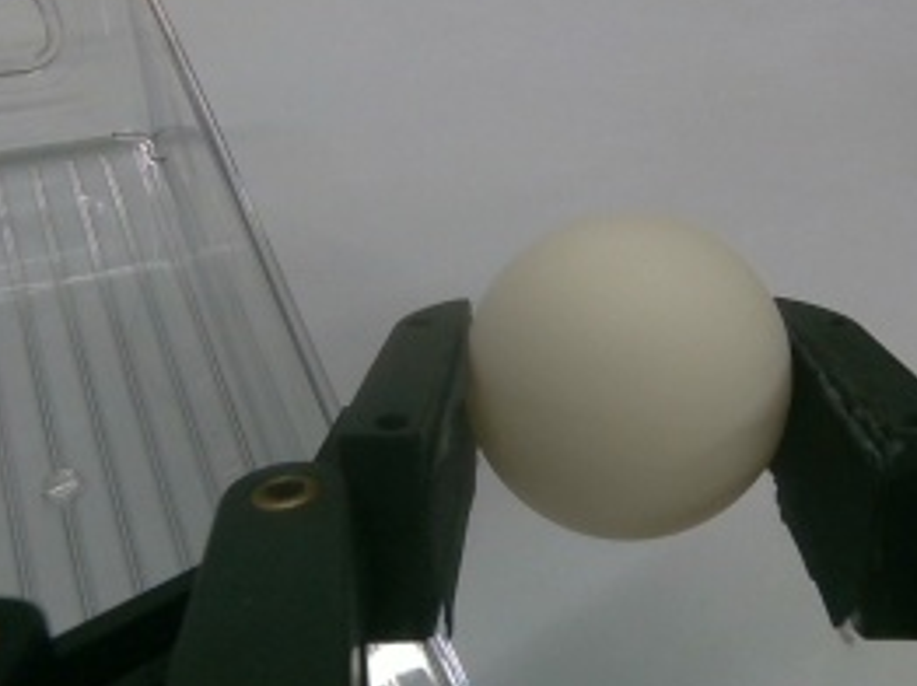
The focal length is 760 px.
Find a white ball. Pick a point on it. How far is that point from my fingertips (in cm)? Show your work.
Where the fingertips would meet: at (611, 365), depth ≈ 11.4 cm
White ball: at (631, 369), depth ≈ 6.8 cm
Ahead = object depth - fingertip depth = 6.8 - 11.4 = -4.6 cm
Right of the fingertips ≈ -0.2 cm
Down from the fingertips ≈ -0.3 cm
Distance = √(ahead² + right² + down²) = √((-4.6)² + (-0.2)² + (-0.3)²) = 4.6 cm
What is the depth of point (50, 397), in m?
0.192
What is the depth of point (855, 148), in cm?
34.9
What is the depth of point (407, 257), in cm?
24.8
